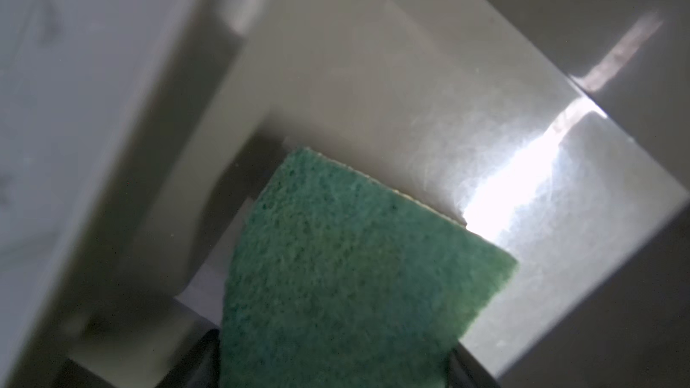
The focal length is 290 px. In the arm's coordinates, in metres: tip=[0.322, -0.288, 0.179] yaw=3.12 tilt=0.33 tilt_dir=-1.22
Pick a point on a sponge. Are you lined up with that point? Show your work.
Sponge: pixel (349, 285)
Where the gripper would land: (331, 345)
Error right in the picture ~ 0.007 m
Error up in the picture ~ 0.027 m
Picture right, in the arm's axes = (cos(yaw), sin(yaw)) = (cos(3.12), sin(3.12)) = (-1.000, 0.022)
Picture up, in the arm's axes = (-sin(yaw), cos(yaw)) = (-0.022, -1.000)
Move = error right * picture right + error up * picture up = 0.007 * (-1.000, 0.022) + 0.027 * (-0.022, -1.000) = (-0.008, -0.027) m
Target = tip + move = (0.322, -0.288) + (-0.008, -0.027) = (0.314, -0.315) m
Distance to move = sqrt((-0.008)**2 + (-0.027)**2) = 0.028 m
Lined up (within 0.02 m)? 0.028 >= 0.02, so no
